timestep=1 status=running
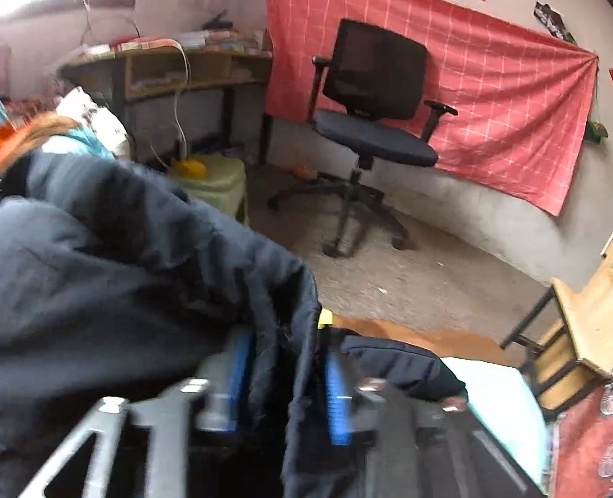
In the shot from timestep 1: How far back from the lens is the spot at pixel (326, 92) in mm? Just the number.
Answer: 1149
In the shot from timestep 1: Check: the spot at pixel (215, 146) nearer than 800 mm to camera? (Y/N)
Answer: N
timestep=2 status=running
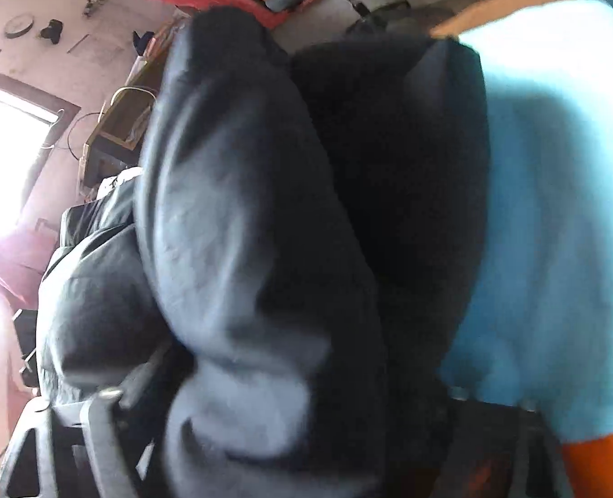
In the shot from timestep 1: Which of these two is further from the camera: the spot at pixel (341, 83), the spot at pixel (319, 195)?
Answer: spot at pixel (319, 195)
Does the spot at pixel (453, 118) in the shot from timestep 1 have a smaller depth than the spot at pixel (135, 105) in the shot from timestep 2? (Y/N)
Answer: N
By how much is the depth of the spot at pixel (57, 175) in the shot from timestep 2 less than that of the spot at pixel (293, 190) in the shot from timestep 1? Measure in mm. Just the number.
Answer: 545
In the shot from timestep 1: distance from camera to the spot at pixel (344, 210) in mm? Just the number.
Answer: 1196
